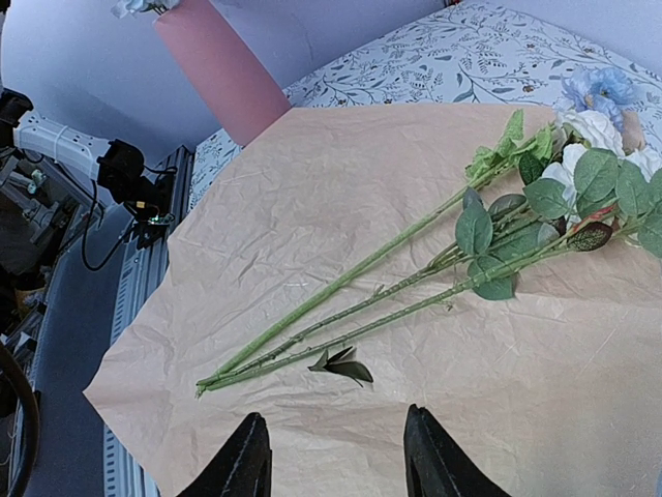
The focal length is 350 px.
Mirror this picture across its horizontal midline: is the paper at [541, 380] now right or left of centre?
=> Right
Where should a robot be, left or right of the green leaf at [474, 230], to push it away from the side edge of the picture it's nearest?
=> Right
